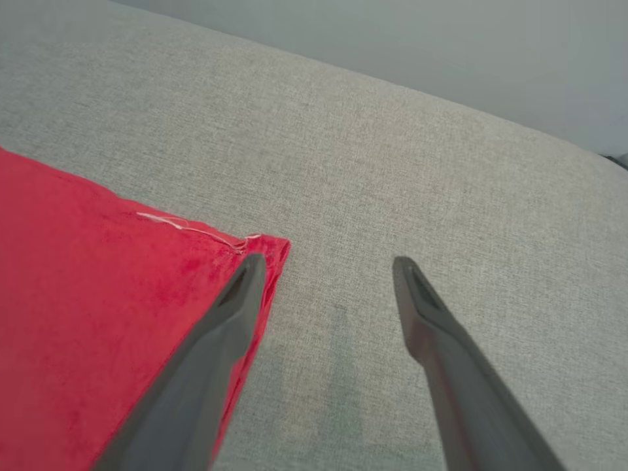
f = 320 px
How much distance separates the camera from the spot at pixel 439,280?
20.0 cm

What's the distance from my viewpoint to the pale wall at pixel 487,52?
37.7 cm

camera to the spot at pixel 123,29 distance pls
25.2 cm

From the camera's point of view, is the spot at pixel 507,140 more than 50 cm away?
Nope

